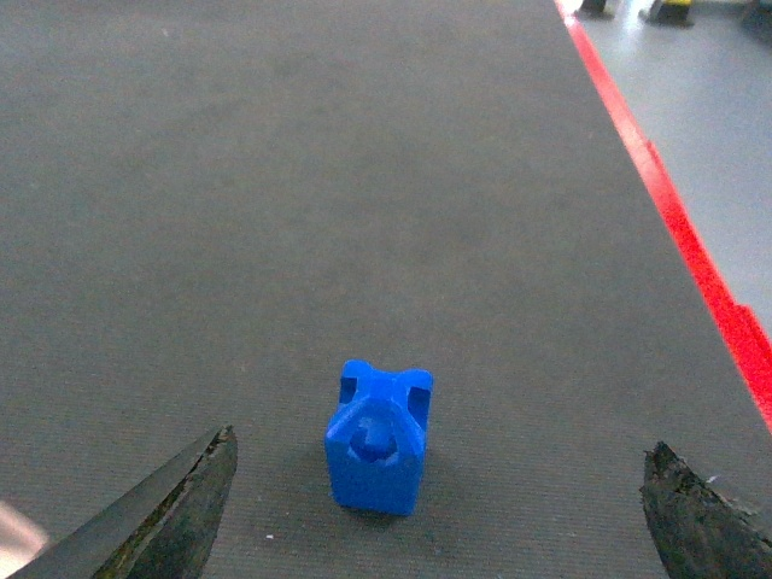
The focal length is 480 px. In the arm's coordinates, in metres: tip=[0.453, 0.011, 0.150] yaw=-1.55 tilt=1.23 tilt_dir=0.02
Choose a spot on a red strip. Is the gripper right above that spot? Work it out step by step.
Red strip: pixel (743, 334)
Spot straight below the gripper: (411, 575)
Gap right in the picture ≈ 0.208 m
Gap up in the picture ≈ 0.136 m
Picture right, in the arm's axes = (cos(yaw), sin(yaw)) = (cos(-1.55), sin(-1.55)) = (0.021, -1.000)
Picture up, in the arm's axes = (-sin(yaw), cos(yaw)) = (1.000, 0.021)
Move = gap right · picture right + gap up · picture up = 0.208 · (0.021, -1.000) + 0.136 · (1.000, 0.021) = (0.140, -0.205) m
Goal = tip + move = (0.453, 0.011) + (0.140, -0.205) = (0.593, -0.194) m
Distance to move = √(0.140² + (-0.205)²) = 0.248 m
Lined up (within 0.02 m)? 0.248 ≥ 0.02, so no
